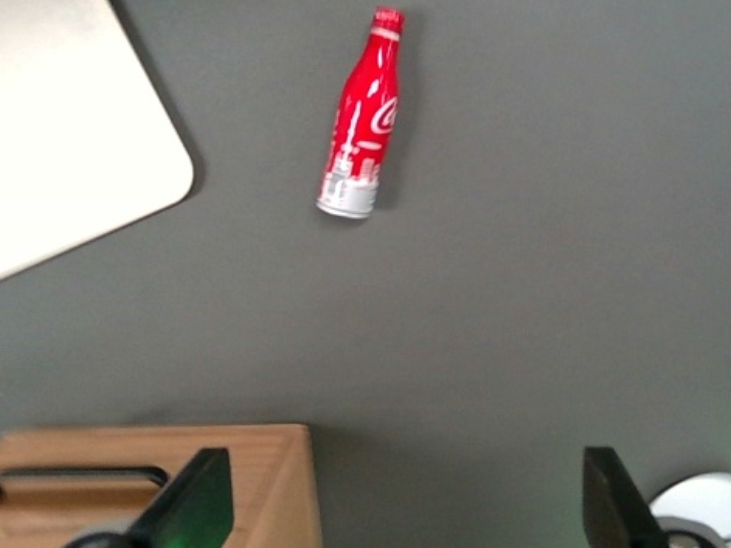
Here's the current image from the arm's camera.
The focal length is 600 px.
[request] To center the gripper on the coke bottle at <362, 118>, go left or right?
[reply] left
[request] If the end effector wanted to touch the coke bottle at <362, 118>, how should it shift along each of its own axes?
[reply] left 0.059 meters, up 0.123 meters, forward 0.385 meters
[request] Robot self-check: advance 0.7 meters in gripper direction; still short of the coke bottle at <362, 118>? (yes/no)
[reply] no
